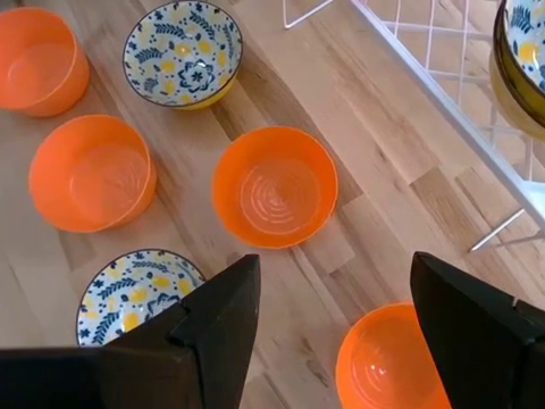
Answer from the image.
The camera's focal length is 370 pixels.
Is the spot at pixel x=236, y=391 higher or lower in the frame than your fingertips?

Lower

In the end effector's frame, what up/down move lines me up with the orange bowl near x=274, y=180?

Down by 57 millimeters

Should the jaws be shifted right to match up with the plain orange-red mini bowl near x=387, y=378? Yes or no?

Yes

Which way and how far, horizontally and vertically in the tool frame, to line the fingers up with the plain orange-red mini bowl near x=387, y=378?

Right by 67 millimeters, down by 225 millimeters

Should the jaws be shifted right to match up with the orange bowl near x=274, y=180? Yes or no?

No

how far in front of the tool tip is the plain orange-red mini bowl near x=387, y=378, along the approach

178 millimeters

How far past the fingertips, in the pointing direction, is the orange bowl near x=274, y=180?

284 millimeters

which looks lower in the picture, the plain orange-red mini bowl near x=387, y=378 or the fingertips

The plain orange-red mini bowl near x=387, y=378

